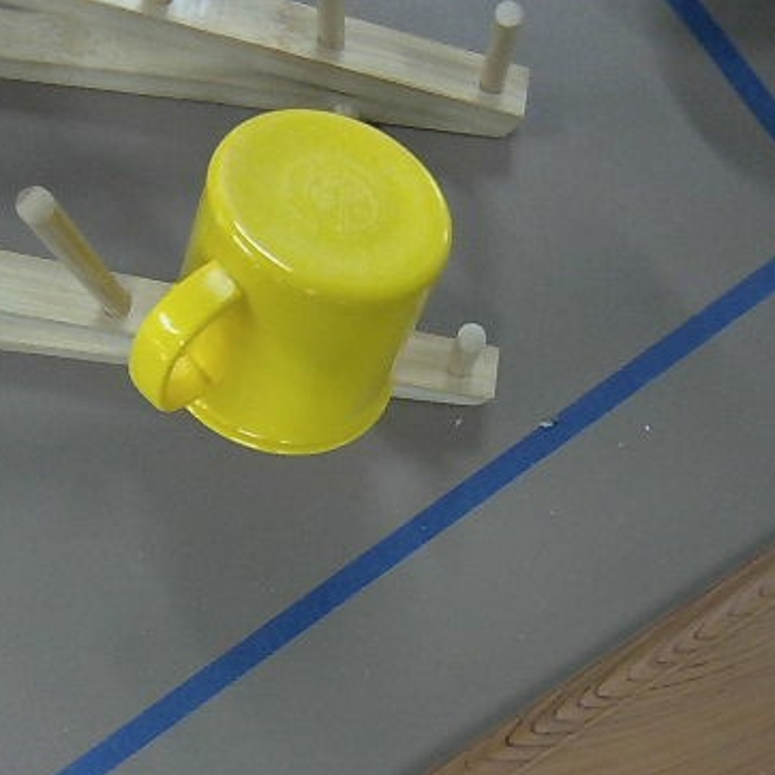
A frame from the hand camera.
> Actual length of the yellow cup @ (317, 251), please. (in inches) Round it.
4 inches.
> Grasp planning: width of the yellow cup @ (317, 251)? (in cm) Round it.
6 centimeters.
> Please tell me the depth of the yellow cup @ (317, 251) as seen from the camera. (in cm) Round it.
25 centimeters.
